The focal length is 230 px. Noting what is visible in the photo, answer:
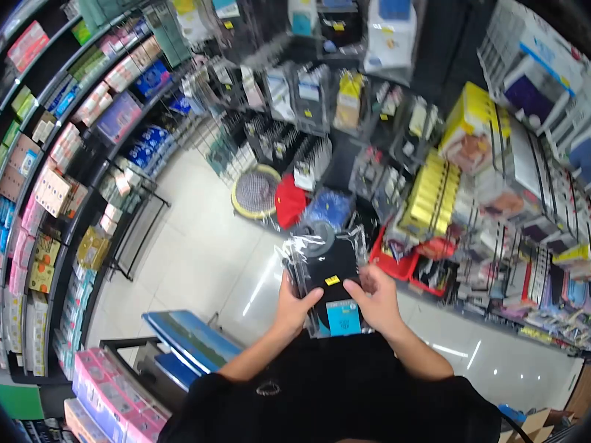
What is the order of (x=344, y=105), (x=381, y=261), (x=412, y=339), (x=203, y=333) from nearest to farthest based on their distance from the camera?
(x=412, y=339), (x=344, y=105), (x=203, y=333), (x=381, y=261)

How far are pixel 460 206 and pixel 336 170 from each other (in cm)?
69.9

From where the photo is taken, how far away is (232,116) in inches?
39.36

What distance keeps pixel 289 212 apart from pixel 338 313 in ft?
3.456

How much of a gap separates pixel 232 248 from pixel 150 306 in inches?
34.39

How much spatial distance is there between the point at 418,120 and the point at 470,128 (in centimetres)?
19.7

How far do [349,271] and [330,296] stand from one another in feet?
0.188

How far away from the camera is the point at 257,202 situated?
4.668ft

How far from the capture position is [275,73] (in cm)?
60.5

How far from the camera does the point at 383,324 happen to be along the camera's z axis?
0.329 m

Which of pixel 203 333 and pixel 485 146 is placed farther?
pixel 203 333

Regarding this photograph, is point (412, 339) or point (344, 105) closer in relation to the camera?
point (412, 339)

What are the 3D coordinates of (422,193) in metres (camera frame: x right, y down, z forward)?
(0.394, -0.085, 0.625)

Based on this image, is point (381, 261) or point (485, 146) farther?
point (381, 261)

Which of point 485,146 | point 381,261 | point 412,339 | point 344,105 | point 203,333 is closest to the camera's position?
point 412,339

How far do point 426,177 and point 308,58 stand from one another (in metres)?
0.534

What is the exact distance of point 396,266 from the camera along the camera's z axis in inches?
49.67

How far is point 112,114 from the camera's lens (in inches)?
48.72

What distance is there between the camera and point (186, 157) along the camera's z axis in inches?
78.75

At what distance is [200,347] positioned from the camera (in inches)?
35.86

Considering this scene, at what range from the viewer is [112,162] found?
1.642 m

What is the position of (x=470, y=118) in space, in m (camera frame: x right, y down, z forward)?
(0.389, -0.227, 0.354)

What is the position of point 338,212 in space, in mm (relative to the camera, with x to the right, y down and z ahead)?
(244, -53, 1284)
